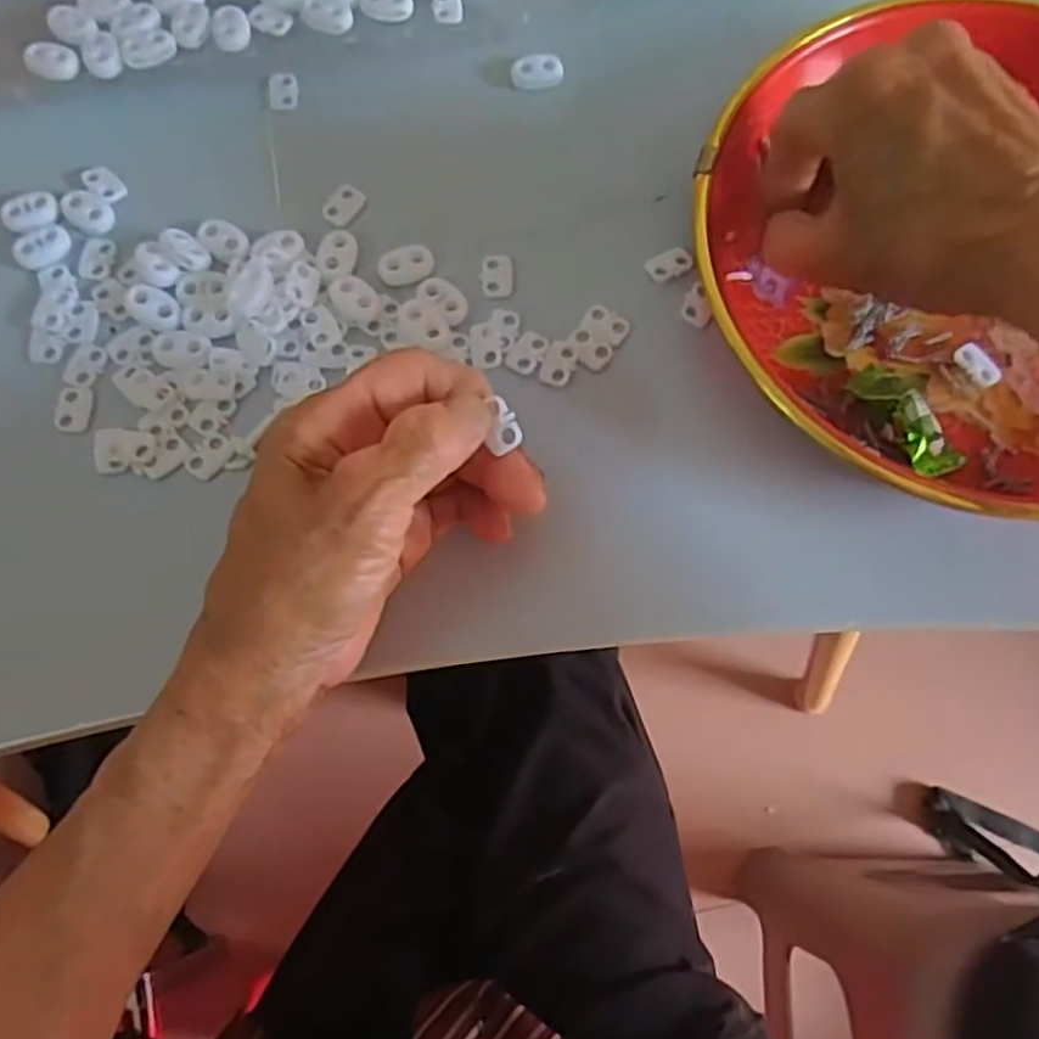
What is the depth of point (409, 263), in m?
0.33
